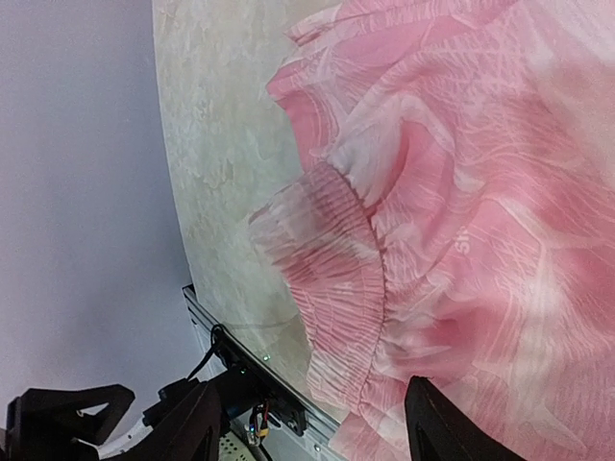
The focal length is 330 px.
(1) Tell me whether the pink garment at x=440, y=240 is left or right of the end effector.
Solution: Right
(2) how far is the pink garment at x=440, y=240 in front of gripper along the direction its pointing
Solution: 4.2 centimetres
